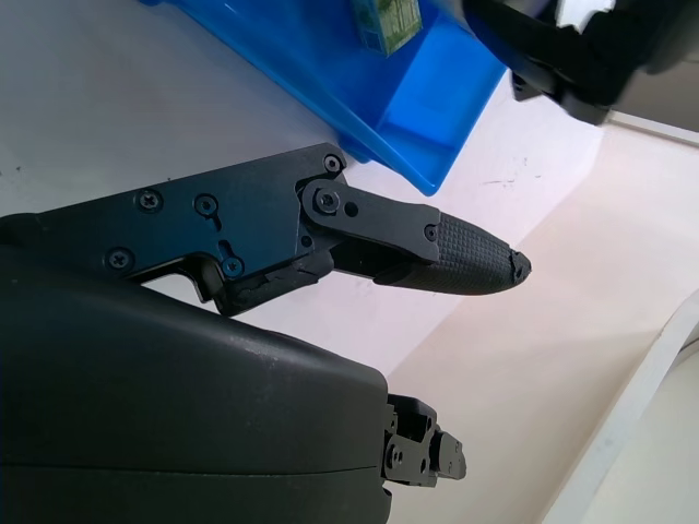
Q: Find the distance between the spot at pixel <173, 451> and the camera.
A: 6cm
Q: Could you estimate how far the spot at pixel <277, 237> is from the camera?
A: 8cm
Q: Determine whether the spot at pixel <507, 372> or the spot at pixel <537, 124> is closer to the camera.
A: the spot at pixel <537, 124>
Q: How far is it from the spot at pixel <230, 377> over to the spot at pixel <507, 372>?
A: 87cm
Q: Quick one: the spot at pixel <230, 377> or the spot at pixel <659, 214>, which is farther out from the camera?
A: the spot at pixel <659, 214>
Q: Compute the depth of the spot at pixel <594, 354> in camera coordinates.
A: 83cm
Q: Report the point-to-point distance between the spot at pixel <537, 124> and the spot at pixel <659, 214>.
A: 57cm
